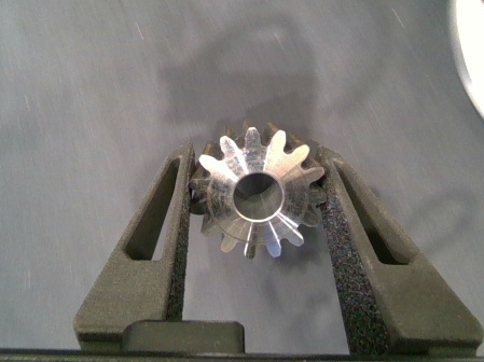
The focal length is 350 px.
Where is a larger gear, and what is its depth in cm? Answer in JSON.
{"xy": [259, 196], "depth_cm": 11.3}
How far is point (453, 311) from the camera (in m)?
0.07
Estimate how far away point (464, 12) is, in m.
0.13
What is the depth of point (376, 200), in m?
0.10
